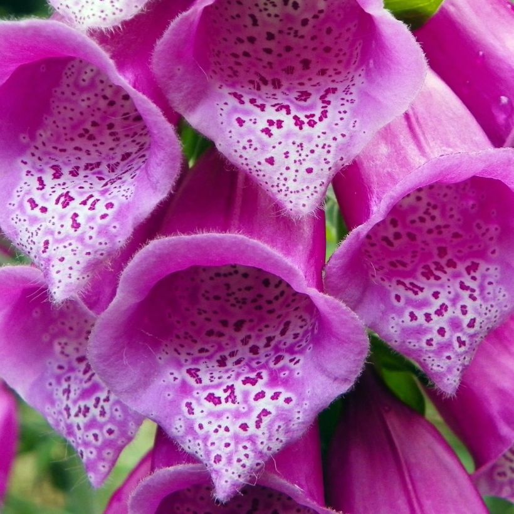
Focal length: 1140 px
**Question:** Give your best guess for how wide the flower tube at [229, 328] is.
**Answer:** 2.9 cm

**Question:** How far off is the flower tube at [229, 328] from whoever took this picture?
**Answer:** 13.1 cm

